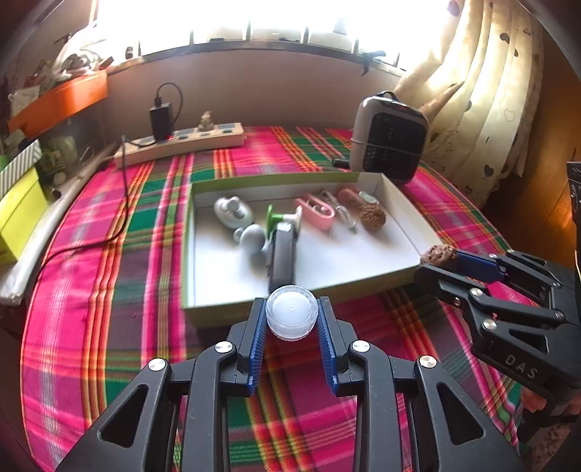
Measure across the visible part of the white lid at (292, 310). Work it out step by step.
Actual span ≈ 3.0 cm
Endpoints: (292, 285), (292, 341)
Span in the image = 341 - 285 = 56 px
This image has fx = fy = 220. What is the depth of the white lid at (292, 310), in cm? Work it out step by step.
Depth = focal length × actual span / span in the image = 220 × 3.0 / 56 = 11.8 cm
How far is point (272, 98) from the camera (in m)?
0.464
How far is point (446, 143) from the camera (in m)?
0.574
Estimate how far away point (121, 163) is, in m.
0.304
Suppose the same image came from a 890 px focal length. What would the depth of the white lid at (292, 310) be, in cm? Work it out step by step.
Depth = focal length × actual span / span in the image = 890 × 3.0 / 56 = 47.7 cm
